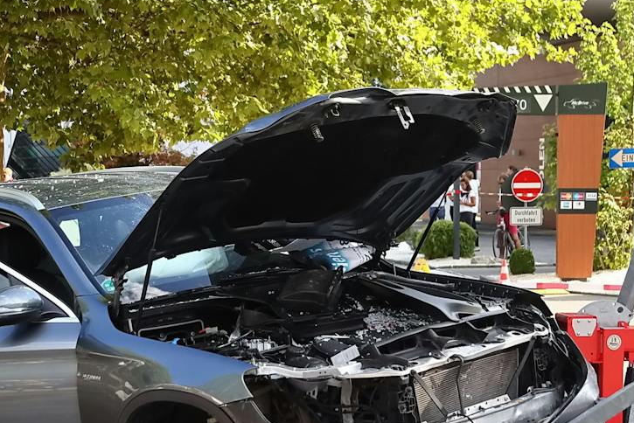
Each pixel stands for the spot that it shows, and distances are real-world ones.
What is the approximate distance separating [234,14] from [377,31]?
1.97m

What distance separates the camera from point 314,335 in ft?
16.2

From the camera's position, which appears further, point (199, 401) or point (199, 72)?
point (199, 72)

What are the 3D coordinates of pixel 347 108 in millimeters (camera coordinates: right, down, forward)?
(120, -401, 4595)

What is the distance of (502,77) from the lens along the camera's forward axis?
4238 centimetres

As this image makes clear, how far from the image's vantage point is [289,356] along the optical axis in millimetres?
4482

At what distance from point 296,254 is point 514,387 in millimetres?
1438

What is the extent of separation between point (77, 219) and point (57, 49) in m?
9.90

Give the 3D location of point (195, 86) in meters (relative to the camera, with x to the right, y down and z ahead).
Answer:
(-1.49, -1.53, 14.46)

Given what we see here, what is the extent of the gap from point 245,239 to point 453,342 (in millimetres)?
1182

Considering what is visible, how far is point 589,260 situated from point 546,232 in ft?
53.5

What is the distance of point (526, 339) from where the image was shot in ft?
16.5

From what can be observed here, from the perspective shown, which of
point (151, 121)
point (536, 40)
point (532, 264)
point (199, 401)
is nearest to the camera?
point (199, 401)

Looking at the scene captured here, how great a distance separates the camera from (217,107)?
14547mm

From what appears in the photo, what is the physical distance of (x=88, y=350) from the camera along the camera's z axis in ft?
15.5

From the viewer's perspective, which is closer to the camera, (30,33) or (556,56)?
(30,33)

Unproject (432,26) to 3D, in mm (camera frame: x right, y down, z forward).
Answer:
(1455, -2327, 14809)

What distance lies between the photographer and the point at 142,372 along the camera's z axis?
4.53m

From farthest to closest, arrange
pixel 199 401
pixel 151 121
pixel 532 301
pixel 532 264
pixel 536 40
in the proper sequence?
pixel 532 264 > pixel 536 40 > pixel 151 121 > pixel 532 301 > pixel 199 401

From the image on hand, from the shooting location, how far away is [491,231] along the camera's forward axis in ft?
126

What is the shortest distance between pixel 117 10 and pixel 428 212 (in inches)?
315

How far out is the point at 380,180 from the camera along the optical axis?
5547 mm

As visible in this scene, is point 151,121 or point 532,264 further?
point 532,264
